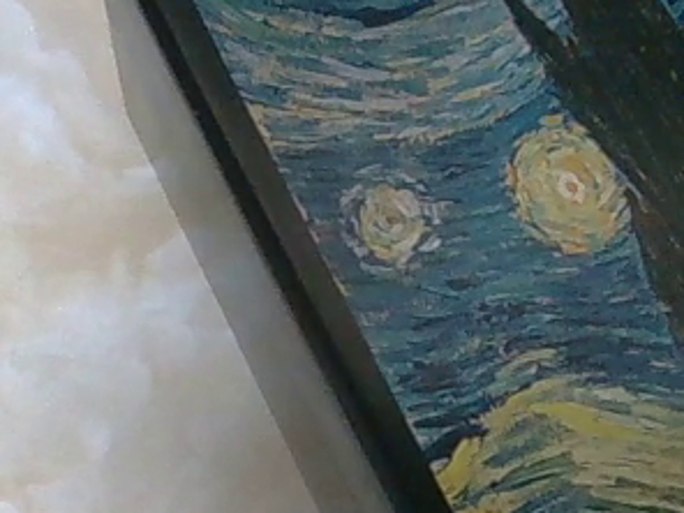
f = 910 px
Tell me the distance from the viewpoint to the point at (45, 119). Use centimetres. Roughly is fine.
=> That's 19 cm.
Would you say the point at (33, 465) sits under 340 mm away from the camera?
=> Yep
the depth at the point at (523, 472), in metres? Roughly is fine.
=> Approximately 0.09 m.
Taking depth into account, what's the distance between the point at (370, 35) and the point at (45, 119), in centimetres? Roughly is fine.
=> About 11 cm.
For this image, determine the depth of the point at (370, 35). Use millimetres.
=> It's 100 mm away.
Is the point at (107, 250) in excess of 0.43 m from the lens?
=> Nope
